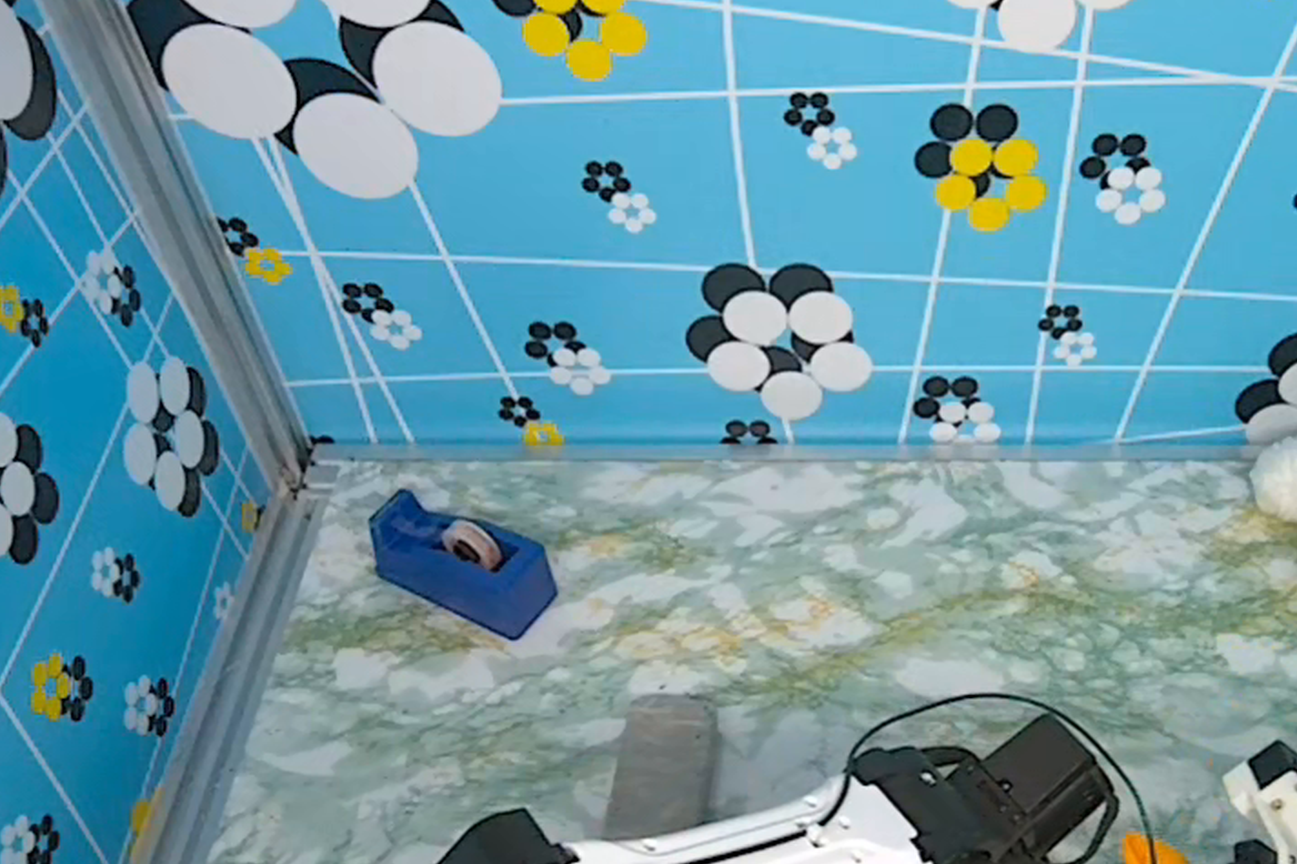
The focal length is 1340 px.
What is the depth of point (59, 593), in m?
0.93
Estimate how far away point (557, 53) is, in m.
0.98
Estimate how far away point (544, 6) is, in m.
0.95
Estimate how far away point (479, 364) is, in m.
1.20
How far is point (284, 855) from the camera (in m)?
0.98
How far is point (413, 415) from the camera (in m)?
1.25
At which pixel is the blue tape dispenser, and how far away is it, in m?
(501, 584), 1.066 m
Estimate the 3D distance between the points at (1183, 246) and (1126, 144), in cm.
12.0
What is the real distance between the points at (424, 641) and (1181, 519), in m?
0.66
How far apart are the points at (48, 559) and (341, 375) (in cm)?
34.9
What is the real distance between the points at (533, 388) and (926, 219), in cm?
38.8
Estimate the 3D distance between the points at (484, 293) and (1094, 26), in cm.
54.2
